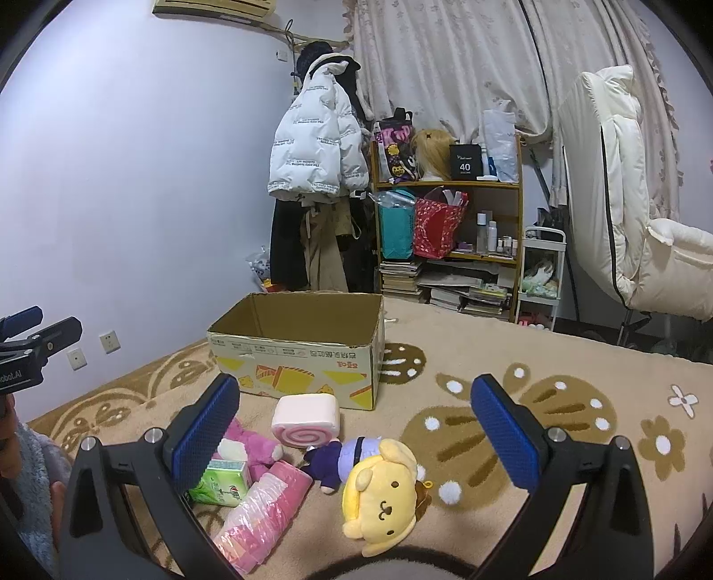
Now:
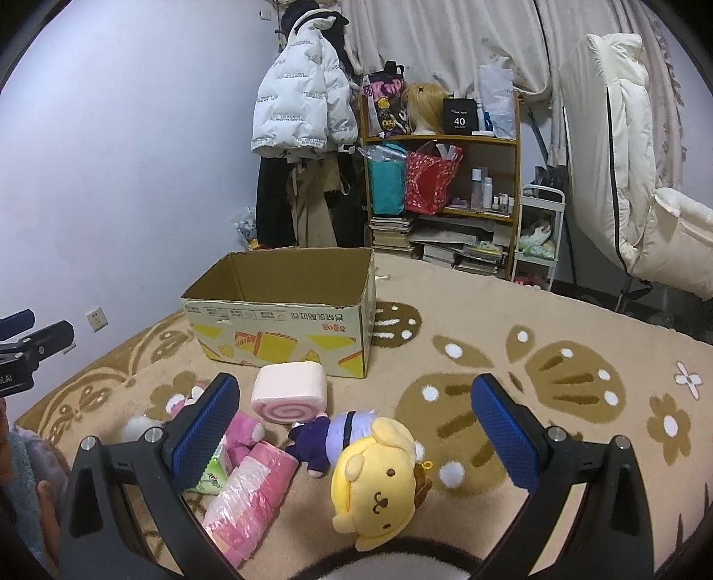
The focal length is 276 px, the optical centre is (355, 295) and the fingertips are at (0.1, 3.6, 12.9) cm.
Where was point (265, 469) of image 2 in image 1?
[282, 484]
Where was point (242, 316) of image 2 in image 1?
[265, 351]
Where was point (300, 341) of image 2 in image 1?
[316, 376]
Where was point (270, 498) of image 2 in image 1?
[285, 509]
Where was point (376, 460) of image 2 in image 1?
[382, 474]
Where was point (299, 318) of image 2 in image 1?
[317, 355]
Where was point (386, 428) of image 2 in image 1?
[392, 448]
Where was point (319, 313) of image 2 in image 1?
[335, 351]
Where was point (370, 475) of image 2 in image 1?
[377, 486]
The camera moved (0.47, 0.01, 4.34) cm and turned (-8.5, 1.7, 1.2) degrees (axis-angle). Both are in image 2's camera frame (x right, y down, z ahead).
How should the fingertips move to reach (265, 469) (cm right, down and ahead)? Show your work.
Same point in image 1: (282, 484)
Lens distortion: too large to triangulate
Depth ≈ 20.1 cm
Right of the camera ≈ -8.1 cm
Down from the camera ≈ 15.5 cm
Offset = (right, down, depth) - fingertips = (-8.1, 15.5, 20.1) - (0.1, 3.6, 12.9) = (-8.2, 11.9, 7.2) cm
Between the fingers? no
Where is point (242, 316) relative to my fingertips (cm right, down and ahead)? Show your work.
Same point in image 1: (265, 351)
Lens distortion: too large to triangulate
Depth ≈ 29.7 cm
Right of the camera ≈ -13.0 cm
Down from the camera ≈ 2.3 cm
Offset = (right, down, depth) - fingertips = (-13.0, 2.3, 29.7) - (0.1, 3.6, 12.9) = (-13.1, -1.3, 16.8) cm
Between the fingers? no
